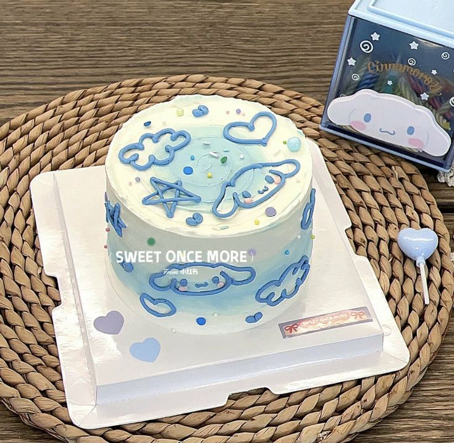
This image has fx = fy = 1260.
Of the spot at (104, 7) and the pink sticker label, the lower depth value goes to the pink sticker label.
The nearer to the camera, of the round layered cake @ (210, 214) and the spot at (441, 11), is the round layered cake @ (210, 214).
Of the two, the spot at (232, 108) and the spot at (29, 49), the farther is the spot at (29, 49).
